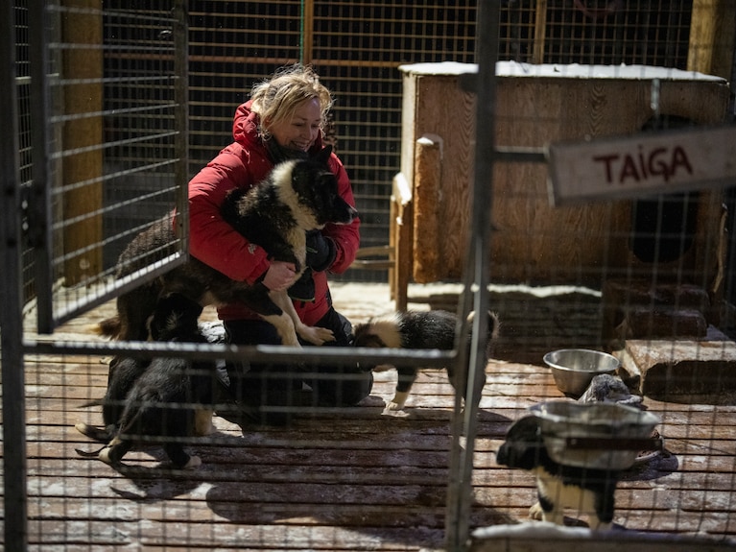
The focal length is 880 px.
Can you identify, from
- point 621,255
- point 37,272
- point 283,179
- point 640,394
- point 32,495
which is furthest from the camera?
point 621,255

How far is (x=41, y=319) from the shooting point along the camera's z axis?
9.20ft

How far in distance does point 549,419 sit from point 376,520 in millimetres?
988

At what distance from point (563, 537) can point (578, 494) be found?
35 cm

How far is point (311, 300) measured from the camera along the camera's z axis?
4995 millimetres

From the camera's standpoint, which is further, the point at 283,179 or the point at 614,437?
the point at 283,179

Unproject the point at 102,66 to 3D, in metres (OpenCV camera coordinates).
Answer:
(-2.15, -1.69, 7.12)

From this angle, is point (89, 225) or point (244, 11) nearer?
point (89, 225)

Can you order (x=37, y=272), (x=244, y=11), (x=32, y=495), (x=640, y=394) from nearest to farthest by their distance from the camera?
(x=37, y=272) < (x=32, y=495) < (x=640, y=394) < (x=244, y=11)

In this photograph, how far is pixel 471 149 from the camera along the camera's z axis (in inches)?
234

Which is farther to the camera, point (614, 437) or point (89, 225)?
point (89, 225)

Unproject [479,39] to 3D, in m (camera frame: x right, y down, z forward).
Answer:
(0.34, -0.71, 2.66)

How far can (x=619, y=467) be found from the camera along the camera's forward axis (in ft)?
10.3

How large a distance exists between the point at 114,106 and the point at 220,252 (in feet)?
14.1

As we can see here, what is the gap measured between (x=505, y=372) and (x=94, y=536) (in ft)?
9.82

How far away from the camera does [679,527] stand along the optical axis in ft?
12.1

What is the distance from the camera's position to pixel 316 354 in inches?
109

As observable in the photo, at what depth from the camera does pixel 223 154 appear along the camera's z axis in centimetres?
481

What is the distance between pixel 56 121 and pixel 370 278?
6076mm

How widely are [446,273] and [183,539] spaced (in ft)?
10.8

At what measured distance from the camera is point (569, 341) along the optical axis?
6391mm

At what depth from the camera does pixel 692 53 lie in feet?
22.9

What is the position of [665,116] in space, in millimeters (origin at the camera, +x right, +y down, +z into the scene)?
(2099, -1124, 6213)
